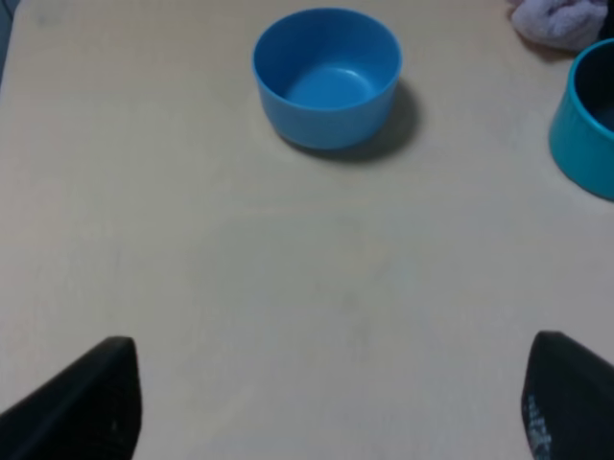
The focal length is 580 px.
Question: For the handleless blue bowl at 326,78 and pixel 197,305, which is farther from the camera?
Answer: The handleless blue bowl at 326,78

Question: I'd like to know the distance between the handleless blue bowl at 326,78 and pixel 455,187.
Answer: 14.5 centimeters

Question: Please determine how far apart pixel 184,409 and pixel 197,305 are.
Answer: 7.1 centimeters

